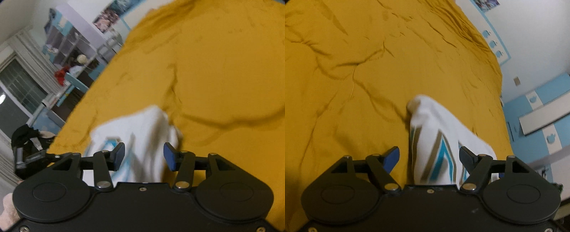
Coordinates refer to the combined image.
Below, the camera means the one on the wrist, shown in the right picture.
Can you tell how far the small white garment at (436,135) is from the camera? Around 18.8 centimeters.
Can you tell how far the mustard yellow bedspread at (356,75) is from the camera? Around 14.8 centimeters.
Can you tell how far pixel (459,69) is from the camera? Around 53.5 centimeters.
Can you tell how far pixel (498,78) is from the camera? Around 132.9 centimeters.
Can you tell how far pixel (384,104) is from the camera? Around 17.2 centimeters.
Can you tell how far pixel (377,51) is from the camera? Around 19.5 centimeters.
